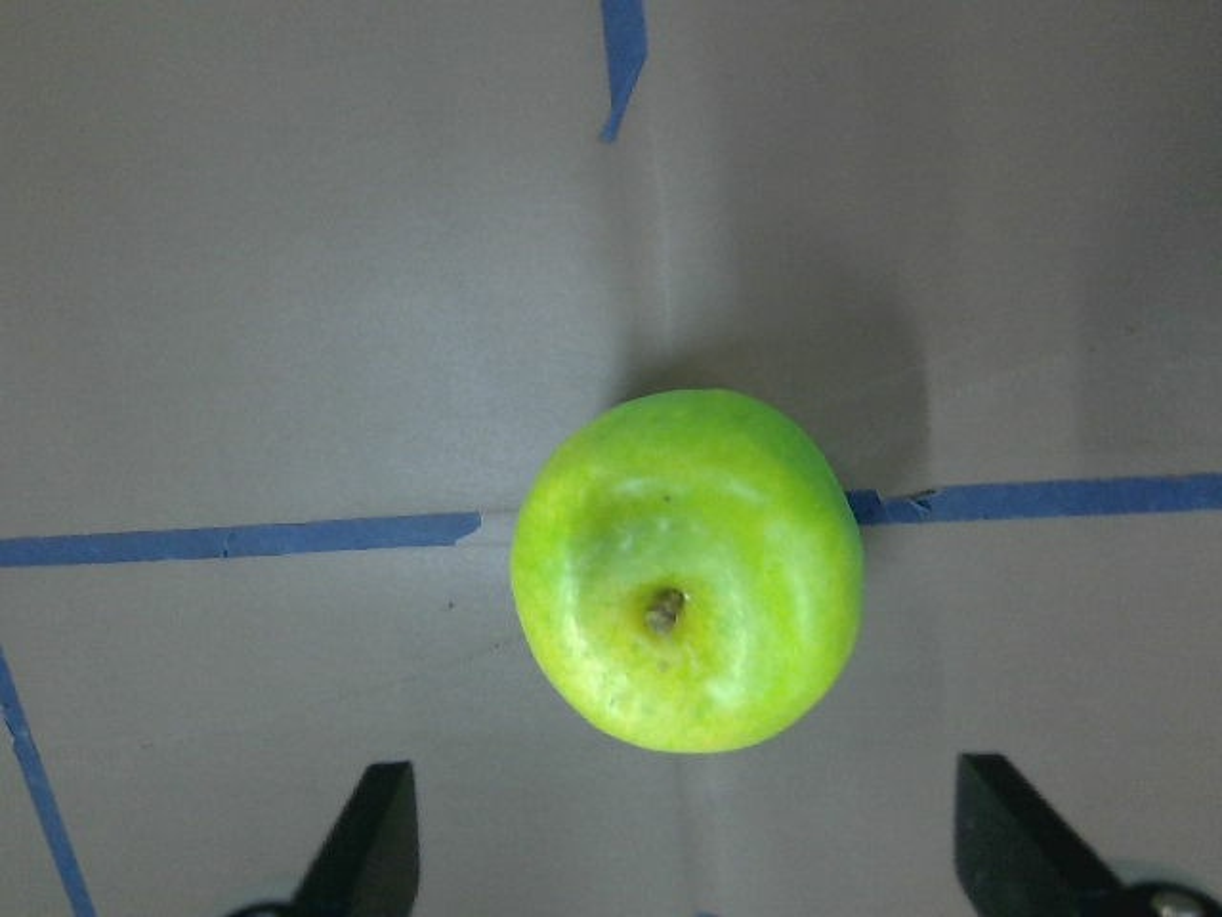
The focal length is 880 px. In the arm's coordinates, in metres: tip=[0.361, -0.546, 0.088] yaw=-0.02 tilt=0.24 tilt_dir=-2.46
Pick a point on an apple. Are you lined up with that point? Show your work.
Apple: at (684, 558)
Where the gripper would land: (696, 710)
Offset right in the image ≈ -0.004 m
Offset up in the image ≈ 0.032 m
Image right, in the arm's axes = (cos(yaw), sin(yaw)) = (cos(-0.02), sin(-0.02)) = (1.000, -0.020)
Image up, in the arm's axes = (-sin(yaw), cos(yaw)) = (0.020, 1.000)
Move = offset right * image right + offset up * image up = -0.004 * (1.000, -0.020) + 0.032 * (0.020, 1.000) = (-0.003, 0.032) m
New position = tip + move = (0.361, -0.546) + (-0.003, 0.032) = (0.358, -0.514) m
Distance to move = sqrt((-0.003)^2 + 0.032^2) = 0.032 m
Lined up (within 0.02 m)? 0.032 >= 0.02, so no
